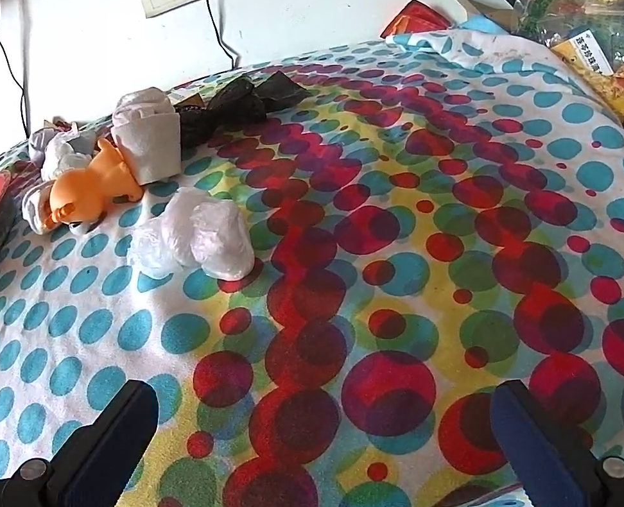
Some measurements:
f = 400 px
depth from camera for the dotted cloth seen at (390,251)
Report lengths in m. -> Depth: 0.186 metres.
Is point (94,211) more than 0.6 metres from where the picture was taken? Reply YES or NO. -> NO
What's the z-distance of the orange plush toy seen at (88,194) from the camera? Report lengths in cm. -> It's roughly 26.1 centimetres from the lens.
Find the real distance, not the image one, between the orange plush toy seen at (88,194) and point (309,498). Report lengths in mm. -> It's about 255 millimetres.
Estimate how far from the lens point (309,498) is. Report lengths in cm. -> About 11.5 centimetres from the camera.
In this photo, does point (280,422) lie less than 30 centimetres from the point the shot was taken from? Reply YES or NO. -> YES
